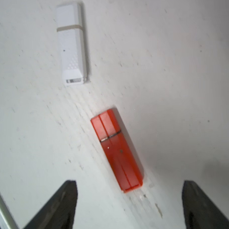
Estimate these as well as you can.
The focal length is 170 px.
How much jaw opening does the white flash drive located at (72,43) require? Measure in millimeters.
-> 19 mm
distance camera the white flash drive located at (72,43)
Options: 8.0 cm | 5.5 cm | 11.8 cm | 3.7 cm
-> 11.8 cm
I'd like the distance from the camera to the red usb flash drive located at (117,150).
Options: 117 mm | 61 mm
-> 117 mm
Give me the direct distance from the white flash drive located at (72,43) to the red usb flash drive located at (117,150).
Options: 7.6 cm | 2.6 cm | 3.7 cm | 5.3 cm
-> 7.6 cm
